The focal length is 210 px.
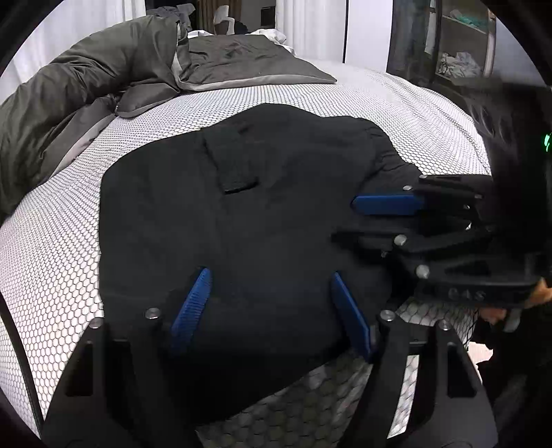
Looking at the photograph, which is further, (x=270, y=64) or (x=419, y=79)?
(x=419, y=79)

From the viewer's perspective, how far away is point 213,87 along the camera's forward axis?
0.529 m

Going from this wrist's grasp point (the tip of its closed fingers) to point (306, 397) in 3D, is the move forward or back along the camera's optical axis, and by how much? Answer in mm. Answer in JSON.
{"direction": "back", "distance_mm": 43}

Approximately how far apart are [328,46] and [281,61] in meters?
1.551

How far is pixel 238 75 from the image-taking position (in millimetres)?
532

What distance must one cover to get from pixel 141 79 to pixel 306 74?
54.5 centimetres

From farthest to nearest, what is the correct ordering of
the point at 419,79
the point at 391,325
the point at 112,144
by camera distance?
the point at 419,79 → the point at 112,144 → the point at 391,325

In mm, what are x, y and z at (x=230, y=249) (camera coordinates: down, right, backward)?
(16, -27, -147)

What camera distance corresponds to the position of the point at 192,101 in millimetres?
482

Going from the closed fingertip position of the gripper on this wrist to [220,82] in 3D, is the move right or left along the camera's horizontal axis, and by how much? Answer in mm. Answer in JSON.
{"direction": "left", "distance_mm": 149}

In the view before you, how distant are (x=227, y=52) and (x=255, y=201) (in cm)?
84.3

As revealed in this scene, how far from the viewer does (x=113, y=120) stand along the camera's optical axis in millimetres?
473

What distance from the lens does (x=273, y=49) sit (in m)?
0.721

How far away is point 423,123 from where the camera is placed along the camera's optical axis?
394 mm

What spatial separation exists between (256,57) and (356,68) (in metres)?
0.515

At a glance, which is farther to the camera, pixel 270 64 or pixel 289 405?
pixel 270 64

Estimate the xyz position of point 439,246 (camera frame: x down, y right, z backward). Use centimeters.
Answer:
(1.2, 9.6, -9.2)

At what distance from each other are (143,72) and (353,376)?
33.41 inches

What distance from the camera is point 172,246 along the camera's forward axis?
0.147m

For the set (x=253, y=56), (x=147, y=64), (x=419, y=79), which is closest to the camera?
(x=147, y=64)

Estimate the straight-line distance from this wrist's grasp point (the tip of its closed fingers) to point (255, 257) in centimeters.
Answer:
2.1

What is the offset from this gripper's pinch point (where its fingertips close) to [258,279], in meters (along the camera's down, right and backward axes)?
(0.000, -0.007, -0.003)

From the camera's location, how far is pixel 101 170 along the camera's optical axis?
28.0 centimetres

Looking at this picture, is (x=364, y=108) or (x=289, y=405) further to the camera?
(x=364, y=108)

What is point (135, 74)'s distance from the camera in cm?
47.8

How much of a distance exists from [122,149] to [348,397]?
0.485 meters

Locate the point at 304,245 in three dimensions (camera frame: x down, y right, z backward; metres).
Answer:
(0.014, 0.025, -0.153)
